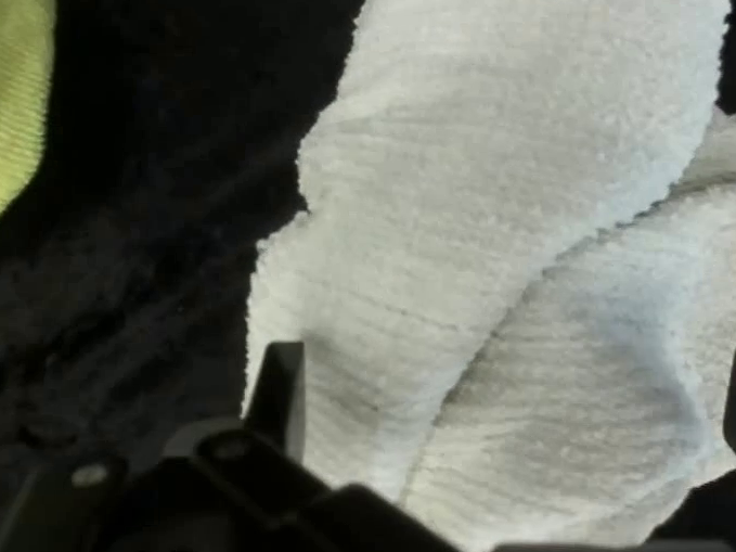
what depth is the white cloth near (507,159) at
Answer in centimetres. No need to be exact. Around 15 cm.
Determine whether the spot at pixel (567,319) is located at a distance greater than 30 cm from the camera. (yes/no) no
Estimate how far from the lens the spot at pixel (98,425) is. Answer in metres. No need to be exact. 0.25 m.
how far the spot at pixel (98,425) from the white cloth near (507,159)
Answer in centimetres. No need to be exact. Estimated: 16 cm.
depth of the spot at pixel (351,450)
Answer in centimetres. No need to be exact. Somewhere near 16 cm.
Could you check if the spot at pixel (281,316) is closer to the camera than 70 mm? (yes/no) no
